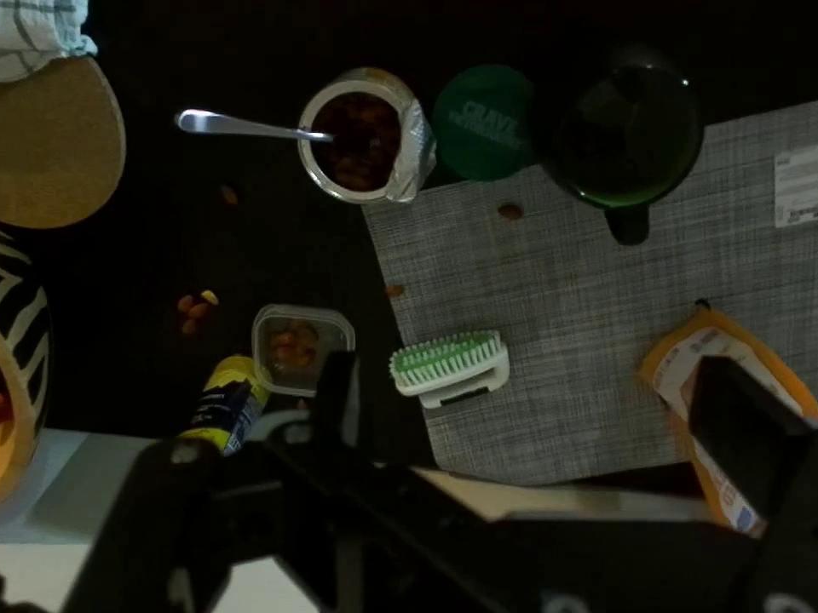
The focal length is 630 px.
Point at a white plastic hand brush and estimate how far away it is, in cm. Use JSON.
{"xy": [448, 369], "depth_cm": 54.8}
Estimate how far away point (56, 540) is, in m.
0.544
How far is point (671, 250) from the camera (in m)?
0.520
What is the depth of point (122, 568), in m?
0.082
